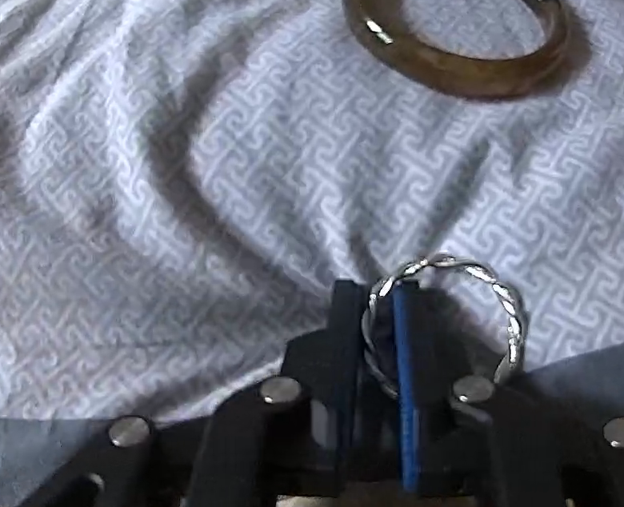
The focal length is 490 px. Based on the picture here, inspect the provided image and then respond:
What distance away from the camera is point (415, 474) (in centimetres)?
7.1

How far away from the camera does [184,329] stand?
0.11 meters

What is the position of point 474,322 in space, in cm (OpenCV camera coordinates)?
(3.5, 1.6, 10.3)

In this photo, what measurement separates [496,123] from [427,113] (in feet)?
0.06

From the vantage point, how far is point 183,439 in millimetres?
79

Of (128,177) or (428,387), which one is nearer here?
(428,387)

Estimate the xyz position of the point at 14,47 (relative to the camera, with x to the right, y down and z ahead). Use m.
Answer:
(-0.112, -0.068, 0.144)

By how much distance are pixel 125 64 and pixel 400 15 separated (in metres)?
0.09

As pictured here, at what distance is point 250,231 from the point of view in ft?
0.37

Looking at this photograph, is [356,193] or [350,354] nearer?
[350,354]

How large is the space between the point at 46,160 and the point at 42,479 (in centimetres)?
8.4

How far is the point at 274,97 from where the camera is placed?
0.13 meters

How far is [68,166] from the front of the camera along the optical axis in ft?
0.40

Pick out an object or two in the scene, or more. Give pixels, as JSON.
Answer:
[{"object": "twisted silver bangle", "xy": [497, 300]}, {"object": "brown jade-like bangle", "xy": [456, 21]}]

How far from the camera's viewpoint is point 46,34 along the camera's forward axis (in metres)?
0.15

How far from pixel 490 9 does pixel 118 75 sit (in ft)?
0.40

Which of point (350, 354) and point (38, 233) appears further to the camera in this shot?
point (38, 233)

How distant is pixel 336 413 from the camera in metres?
0.08
